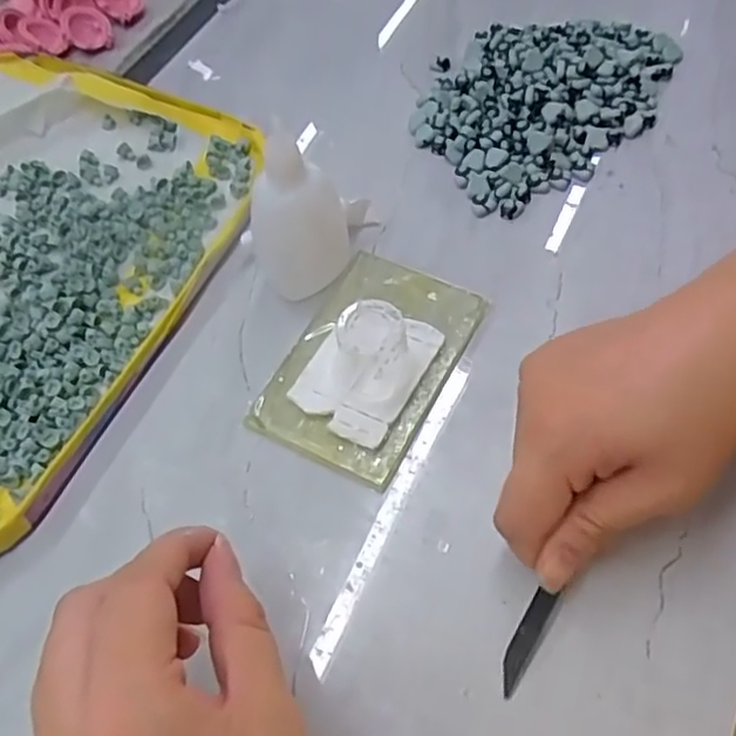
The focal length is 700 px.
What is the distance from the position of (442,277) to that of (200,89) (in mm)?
202

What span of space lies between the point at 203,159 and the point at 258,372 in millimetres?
137

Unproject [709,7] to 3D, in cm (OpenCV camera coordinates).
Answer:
(21.2, -22.4, 43.7)

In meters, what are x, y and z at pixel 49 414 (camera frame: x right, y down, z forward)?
(-0.139, 0.020, 0.308)

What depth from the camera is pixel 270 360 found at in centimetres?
33.0

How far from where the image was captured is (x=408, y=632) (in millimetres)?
262

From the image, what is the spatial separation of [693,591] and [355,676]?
0.425 ft

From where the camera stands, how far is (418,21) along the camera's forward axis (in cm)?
45.0

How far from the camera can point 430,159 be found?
387mm

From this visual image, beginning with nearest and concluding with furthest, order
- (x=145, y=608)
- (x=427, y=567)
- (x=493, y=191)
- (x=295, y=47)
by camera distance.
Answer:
(x=145, y=608), (x=427, y=567), (x=493, y=191), (x=295, y=47)

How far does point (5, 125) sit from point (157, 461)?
227mm

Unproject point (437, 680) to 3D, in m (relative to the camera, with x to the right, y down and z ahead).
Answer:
(0.025, 0.112, 0.253)

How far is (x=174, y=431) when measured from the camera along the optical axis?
31.3 cm

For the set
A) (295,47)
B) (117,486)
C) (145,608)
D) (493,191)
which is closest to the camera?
(145,608)

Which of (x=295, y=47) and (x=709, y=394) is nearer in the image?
(x=709, y=394)

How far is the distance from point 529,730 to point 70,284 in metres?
0.278

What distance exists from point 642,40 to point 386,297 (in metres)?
0.235

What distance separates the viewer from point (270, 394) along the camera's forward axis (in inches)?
12.30

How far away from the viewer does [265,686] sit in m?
0.196

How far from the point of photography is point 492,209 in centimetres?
36.3

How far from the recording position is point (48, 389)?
0.314 meters

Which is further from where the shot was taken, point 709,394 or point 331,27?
point 331,27

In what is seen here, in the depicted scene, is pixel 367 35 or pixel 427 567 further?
pixel 367 35
